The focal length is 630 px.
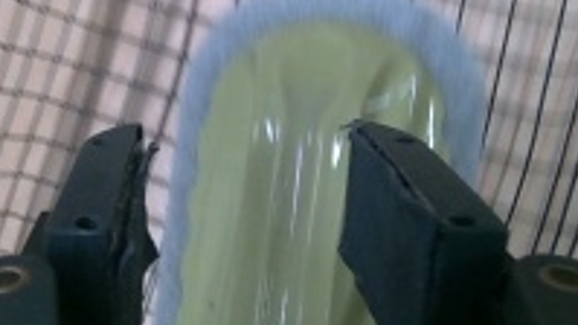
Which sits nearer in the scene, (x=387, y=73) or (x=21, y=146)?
(x=387, y=73)

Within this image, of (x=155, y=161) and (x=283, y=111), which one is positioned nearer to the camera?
(x=283, y=111)

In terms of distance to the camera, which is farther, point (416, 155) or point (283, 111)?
point (283, 111)

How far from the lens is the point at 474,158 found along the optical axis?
0.523ft

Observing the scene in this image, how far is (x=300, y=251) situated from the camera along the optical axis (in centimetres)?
14.9

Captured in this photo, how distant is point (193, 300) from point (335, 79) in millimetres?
66

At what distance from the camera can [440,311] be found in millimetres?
79

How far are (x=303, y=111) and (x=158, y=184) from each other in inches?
2.49

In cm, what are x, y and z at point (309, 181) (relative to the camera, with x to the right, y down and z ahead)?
(0.4, 0.4, 14.9)

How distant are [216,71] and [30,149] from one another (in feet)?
0.251

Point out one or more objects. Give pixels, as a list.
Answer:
- mesh floor (4, 10)

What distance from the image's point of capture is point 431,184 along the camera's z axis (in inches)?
3.39

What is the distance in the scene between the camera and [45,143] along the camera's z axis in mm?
197

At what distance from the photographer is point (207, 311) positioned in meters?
0.160

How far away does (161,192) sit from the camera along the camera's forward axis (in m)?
0.192

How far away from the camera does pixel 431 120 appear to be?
15.0cm

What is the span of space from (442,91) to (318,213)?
4.1cm

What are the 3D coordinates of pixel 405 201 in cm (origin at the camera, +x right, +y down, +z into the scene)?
(1.4, 0.5, 8.4)
